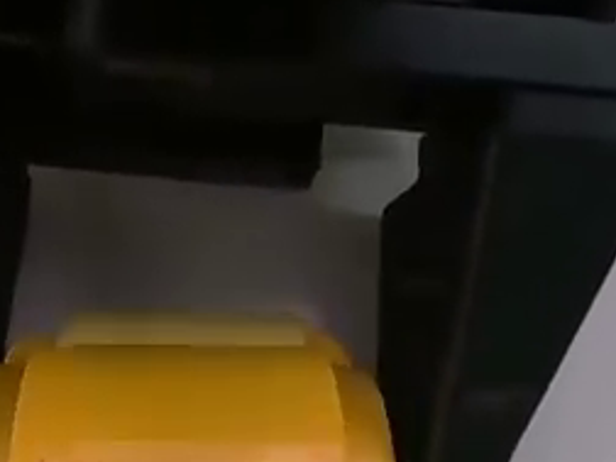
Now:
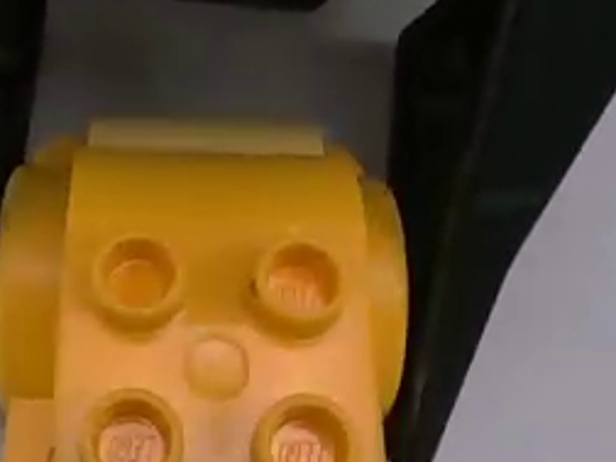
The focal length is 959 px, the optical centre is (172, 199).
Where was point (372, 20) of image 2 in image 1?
[359, 192]
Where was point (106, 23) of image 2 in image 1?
[88, 198]
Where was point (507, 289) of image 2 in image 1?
out of view
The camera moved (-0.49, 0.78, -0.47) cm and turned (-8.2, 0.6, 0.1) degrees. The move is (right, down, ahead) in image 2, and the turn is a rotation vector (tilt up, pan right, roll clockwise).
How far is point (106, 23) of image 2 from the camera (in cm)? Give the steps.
Same point in image 1: (88, 198)
Lens distortion: small
With the camera's turn undone = (88, 198) rotated by (8.2, -0.6, -0.1) degrees = (77, 60)
Parallax in y = 60 - 23 = 37 px
Pixels from centre = 60 - 199 = -139 px
Depth = (focal length × move down - pixels from centre × move ahead) / parallax = (959 × 0.78 - (-139) × (-0.47)) / 37 = (748.02 - 65.33) / 37 = 682.69 / 37 = 18.5 cm
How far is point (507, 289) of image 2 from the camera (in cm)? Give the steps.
Same point in image 1: out of view, so can't triangulate
Depth by eye ≈ 16.2 cm
